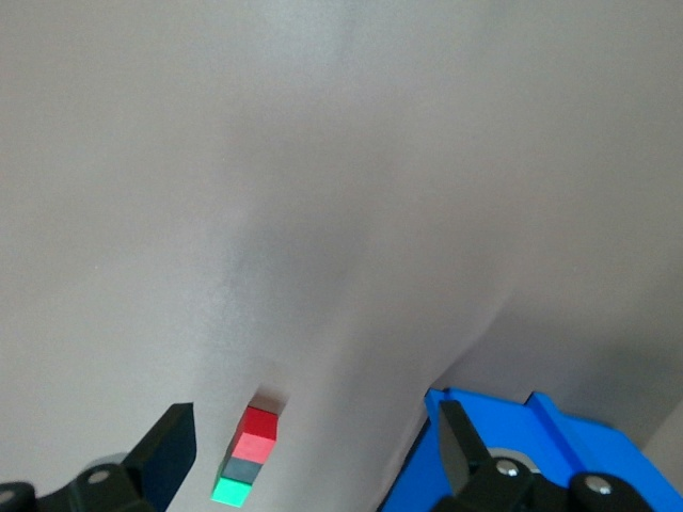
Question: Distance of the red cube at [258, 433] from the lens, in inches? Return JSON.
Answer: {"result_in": 16.0}

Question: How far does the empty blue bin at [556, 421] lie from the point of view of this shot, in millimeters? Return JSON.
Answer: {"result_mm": 413}

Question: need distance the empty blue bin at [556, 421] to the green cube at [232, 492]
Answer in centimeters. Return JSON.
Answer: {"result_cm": 34.2}

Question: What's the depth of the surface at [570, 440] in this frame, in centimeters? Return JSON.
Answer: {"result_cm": 39.2}

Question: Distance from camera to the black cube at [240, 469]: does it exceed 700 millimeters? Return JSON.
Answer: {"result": false}

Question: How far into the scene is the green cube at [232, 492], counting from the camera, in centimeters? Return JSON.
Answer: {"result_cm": 43.1}

